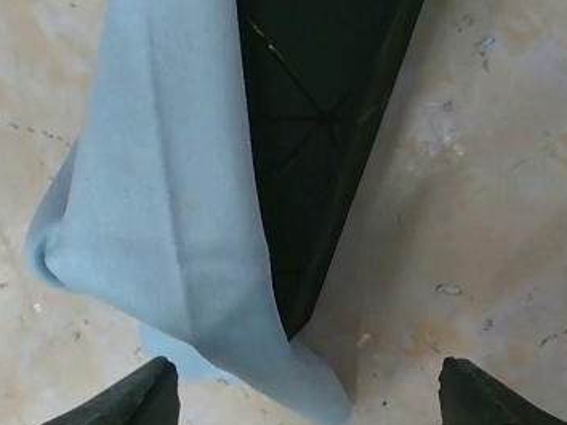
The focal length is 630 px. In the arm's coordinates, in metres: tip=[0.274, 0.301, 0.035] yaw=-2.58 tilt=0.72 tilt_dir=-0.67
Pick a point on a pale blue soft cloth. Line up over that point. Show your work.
Pale blue soft cloth: at (144, 225)
Where the gripper would land: (312, 371)
Error right in the image ≈ -0.028 m
Error up in the image ≈ 0.036 m
Image right, in the arm's axes = (cos(yaw), sin(yaw)) = (cos(-2.58), sin(-2.58)) = (-0.846, -0.533)
Image up, in the arm's axes = (-sin(yaw), cos(yaw)) = (0.533, -0.846)
Move = error right × image right + error up × image up = -0.028 × (-0.846, -0.533) + 0.036 × (0.533, -0.846) = (0.043, -0.016) m
Goal = tip + move = (0.274, 0.301) + (0.043, -0.016) = (0.317, 0.285) m
Distance to move = √(0.043² + (-0.016)²) = 0.046 m
Lined up to begin with (within 0.02 m)? 0.046 ≥ 0.02, so no
